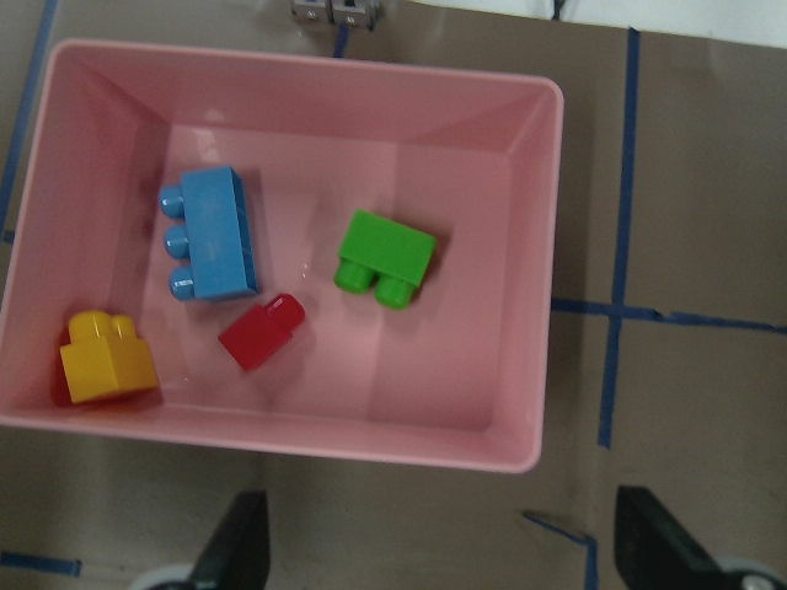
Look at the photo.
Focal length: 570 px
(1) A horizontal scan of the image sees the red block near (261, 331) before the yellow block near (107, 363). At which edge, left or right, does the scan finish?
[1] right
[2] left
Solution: [2] left
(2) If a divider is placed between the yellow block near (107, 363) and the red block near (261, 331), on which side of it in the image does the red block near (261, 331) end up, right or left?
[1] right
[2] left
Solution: [1] right
